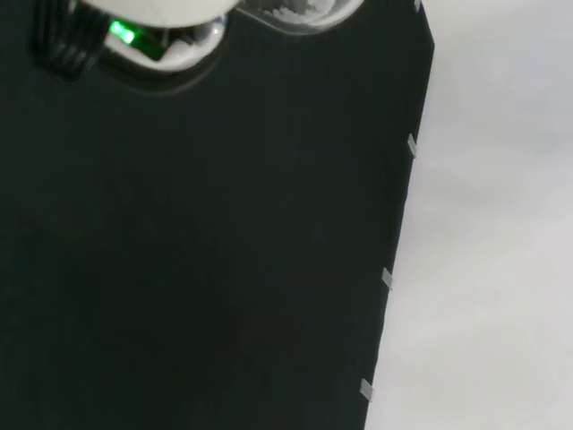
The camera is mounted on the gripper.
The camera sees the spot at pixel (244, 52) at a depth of 506 millimetres.
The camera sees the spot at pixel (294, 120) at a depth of 584 millimetres.
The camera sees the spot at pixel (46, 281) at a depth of 328 millimetres.
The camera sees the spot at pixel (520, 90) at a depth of 855 millimetres.
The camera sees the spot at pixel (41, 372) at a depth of 324 millimetres.
